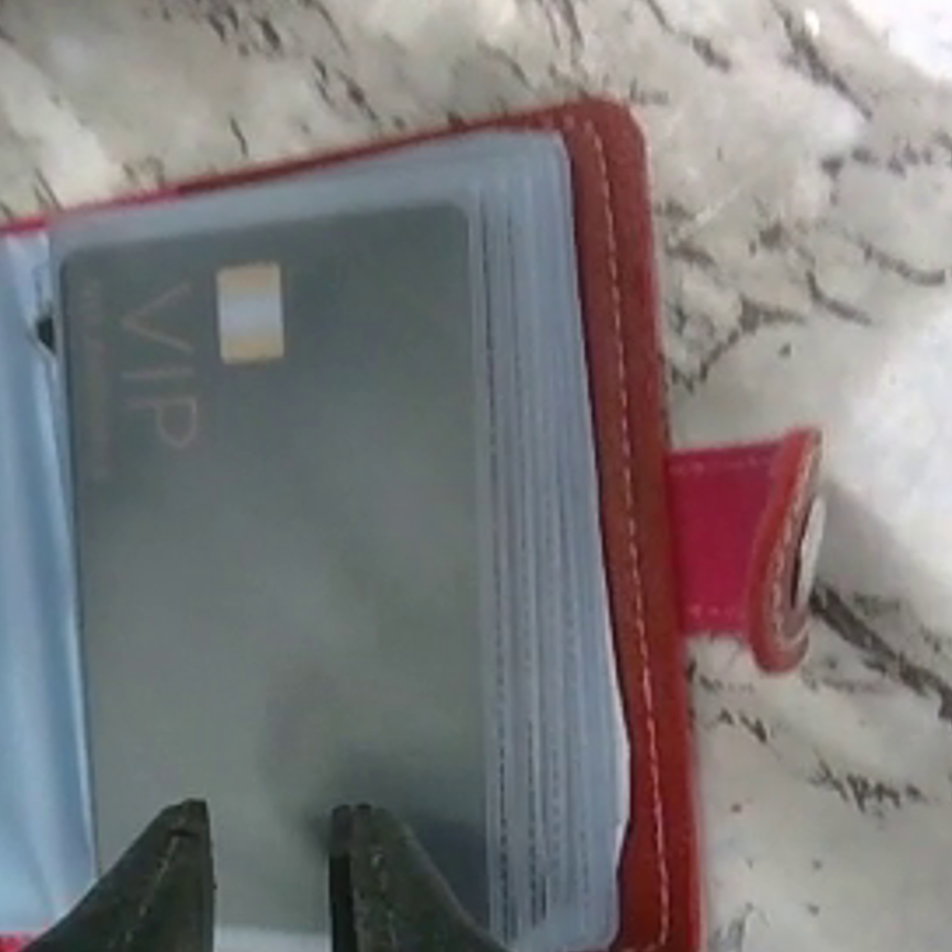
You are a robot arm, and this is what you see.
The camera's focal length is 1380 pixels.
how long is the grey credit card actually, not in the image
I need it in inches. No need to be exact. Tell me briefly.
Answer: I'd put the grey credit card at 3 inches.
